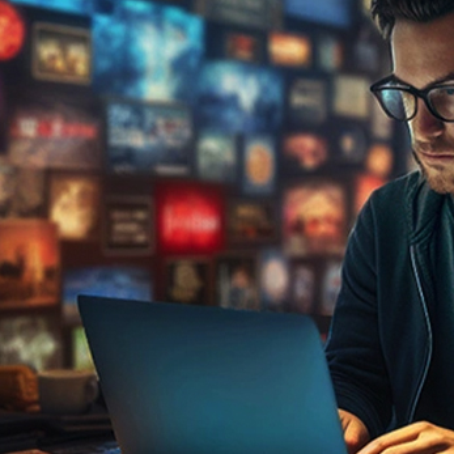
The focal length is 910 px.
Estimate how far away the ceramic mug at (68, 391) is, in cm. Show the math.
Opposite edges: (38, 391), (98, 391)
True size ≈ 9.2 cm
Size in the image = 98 - 38 = 60 px
Distance from the camera = focal length × true size / size in the image = 910 × 9.2 / 60 = 139.5 cm
